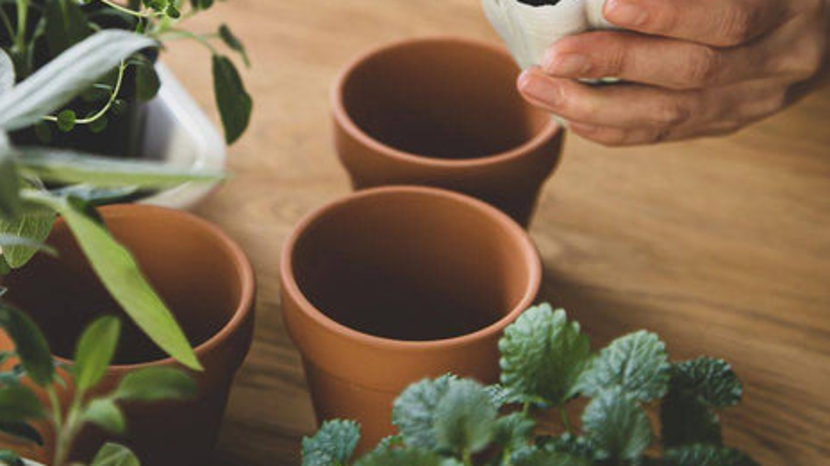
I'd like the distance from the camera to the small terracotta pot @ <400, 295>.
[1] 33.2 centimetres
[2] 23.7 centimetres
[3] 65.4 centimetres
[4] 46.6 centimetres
[3] 65.4 centimetres
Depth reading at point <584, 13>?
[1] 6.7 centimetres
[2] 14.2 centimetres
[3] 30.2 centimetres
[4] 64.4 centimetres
[4] 64.4 centimetres
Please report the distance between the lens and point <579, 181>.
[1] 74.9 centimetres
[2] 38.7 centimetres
[1] 74.9 centimetres
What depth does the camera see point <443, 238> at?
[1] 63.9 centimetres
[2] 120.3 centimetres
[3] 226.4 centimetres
[1] 63.9 centimetres
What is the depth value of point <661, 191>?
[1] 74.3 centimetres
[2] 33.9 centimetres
[1] 74.3 centimetres
